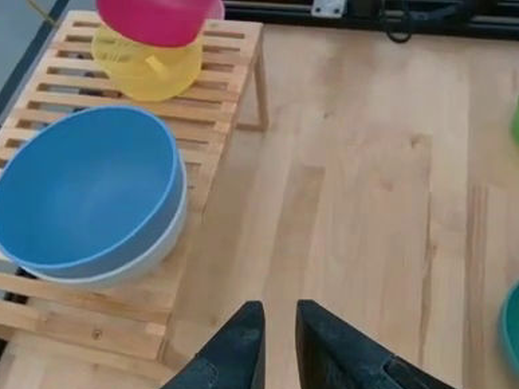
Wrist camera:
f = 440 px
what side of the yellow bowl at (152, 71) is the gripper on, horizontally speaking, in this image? right
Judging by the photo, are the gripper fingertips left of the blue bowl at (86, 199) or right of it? right
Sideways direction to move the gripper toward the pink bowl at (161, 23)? left
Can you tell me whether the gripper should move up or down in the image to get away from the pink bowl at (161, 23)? down
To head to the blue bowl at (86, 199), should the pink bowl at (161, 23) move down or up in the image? down
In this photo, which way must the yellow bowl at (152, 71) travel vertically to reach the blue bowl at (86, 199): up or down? down
